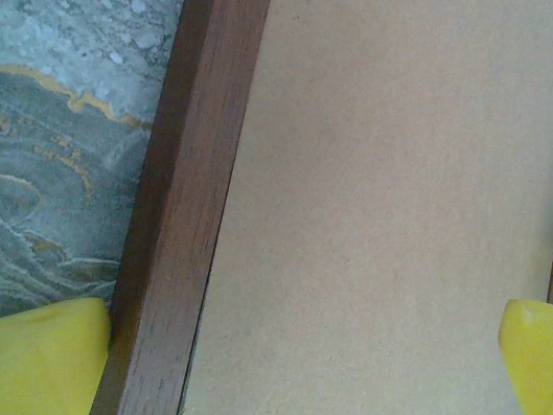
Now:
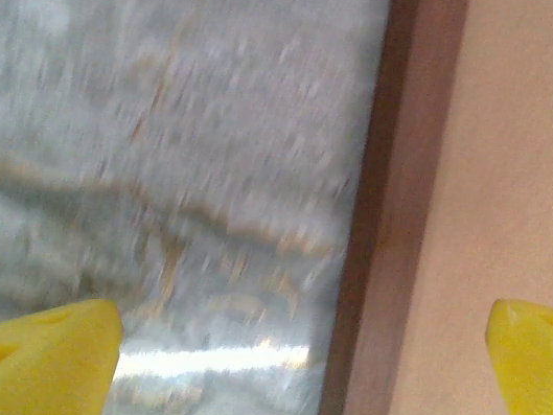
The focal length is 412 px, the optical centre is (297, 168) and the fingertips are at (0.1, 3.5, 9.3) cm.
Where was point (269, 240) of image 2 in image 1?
[55, 96]
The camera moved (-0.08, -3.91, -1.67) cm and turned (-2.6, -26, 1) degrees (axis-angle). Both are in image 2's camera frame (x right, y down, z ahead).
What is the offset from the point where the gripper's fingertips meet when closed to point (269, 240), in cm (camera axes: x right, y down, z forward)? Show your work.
Same point in image 1: (55, 96)
Lens distortion: small
Without the rotation = (55, 96) rotated by (2.6, 26, -1) degrees = (263, 90)
Disparity in y = 90 − 240 = -150 px
Pixels from centre = 90 − 168 = -78 px
Depth = (focal length × move down − pixels from centre × move ahead) ÷ disparity = (412 × (-3.91) − (-78) × (-1.67)) ÷ (-150) = (-1610.92 − 130.26) ÷ (-150) = -1741.18 ÷ (-150) = 11.6 cm
Right of the camera = (x − centre x) × depth ÷ focal length = (269 − 297) × 11.6 ÷ 412 = -0.8 cm
Down from the camera = (y − centre y) × depth ÷ focal length = (240 − 168) × 11.6 ÷ 412 = 2.0 cm
From the fingertips = (right, down, depth) − fingertips = (-0.8, 2.0, 11.6) − (0.1, 3.5, 9.3) = (-0.9, -1.5, 2.3) cm
Between the fingers? no
